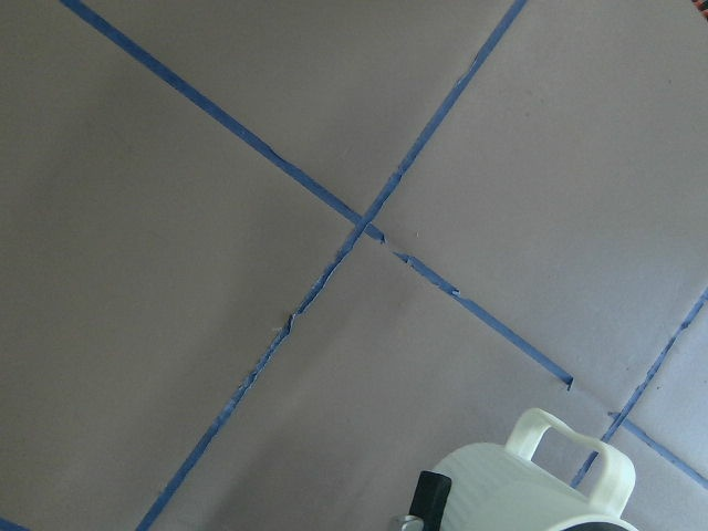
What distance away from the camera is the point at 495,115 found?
49.9 cm

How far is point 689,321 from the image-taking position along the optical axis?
1.993 ft

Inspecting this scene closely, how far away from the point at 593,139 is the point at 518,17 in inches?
5.78

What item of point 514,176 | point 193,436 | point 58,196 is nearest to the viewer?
point 58,196

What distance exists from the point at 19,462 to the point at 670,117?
2.347ft

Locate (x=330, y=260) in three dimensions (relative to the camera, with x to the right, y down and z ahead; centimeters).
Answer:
(-2.3, -0.7, 47.7)

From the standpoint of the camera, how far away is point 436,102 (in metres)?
0.481

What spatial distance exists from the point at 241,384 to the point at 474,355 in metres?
0.237

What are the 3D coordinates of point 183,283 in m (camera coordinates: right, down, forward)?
(-0.148, 0.013, 0.446)

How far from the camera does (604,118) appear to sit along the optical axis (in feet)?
1.744

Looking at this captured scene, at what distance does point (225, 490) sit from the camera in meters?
0.486

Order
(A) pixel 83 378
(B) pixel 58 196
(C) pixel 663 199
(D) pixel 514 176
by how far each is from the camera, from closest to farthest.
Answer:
(B) pixel 58 196 < (A) pixel 83 378 < (D) pixel 514 176 < (C) pixel 663 199

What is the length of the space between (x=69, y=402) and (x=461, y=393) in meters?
0.369

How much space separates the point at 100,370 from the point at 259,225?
0.183 meters

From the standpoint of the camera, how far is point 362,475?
522mm

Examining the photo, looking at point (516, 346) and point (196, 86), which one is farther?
point (516, 346)

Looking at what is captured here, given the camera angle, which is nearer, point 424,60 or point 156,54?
point 156,54

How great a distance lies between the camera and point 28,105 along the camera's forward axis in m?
0.394

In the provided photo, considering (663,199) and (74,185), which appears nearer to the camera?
(74,185)

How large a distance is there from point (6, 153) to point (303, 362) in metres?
0.297

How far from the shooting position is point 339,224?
0.474 meters

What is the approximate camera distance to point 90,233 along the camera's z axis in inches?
16.52

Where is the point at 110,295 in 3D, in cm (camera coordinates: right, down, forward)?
(-20.5, 2.3, 43.1)
